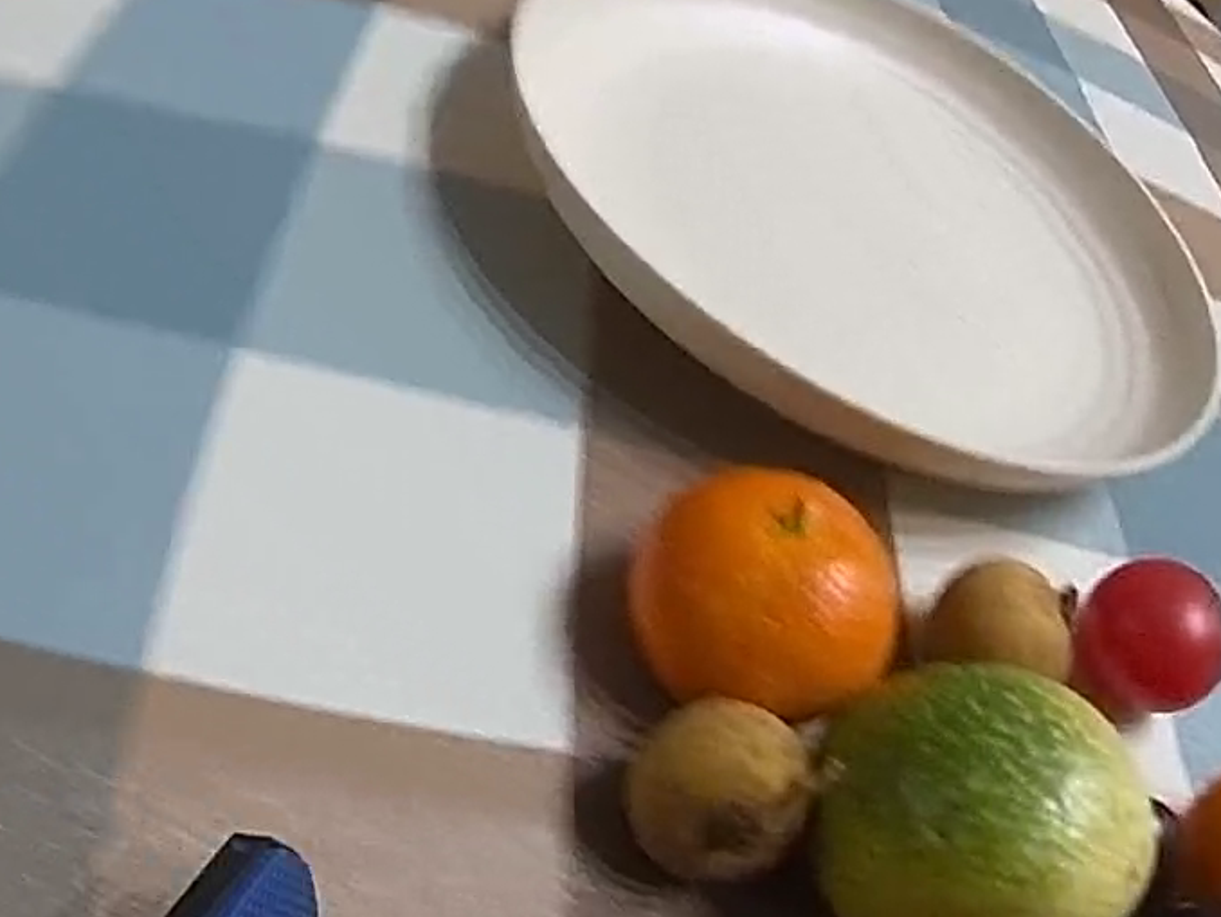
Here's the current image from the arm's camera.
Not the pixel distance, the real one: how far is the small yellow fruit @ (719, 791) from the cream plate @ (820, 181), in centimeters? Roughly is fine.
Approx. 19 cm.
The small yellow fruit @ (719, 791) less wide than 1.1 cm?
Nope.
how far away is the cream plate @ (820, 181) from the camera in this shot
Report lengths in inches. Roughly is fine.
Approx. 11 in.
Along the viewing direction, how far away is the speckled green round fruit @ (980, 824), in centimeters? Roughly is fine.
Approx. 14 cm.
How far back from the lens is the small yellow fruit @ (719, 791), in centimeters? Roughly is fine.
Approx. 15 cm.
